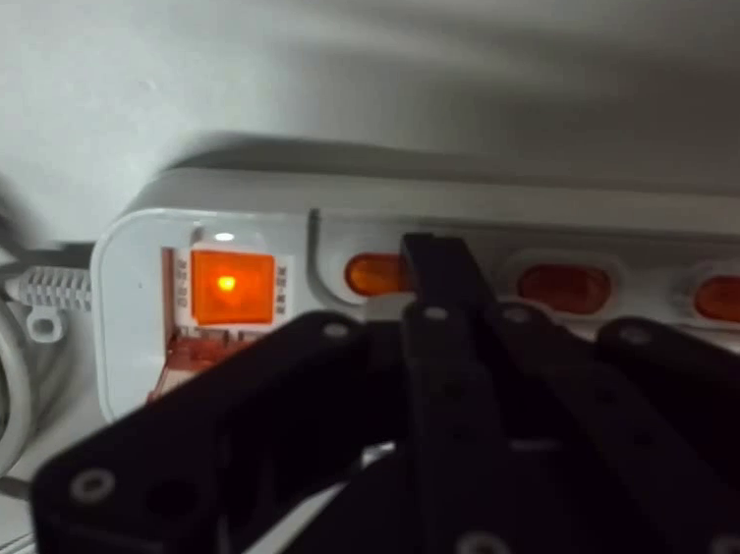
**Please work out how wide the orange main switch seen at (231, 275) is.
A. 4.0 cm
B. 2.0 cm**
B.

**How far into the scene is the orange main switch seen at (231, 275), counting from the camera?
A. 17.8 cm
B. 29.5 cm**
A.

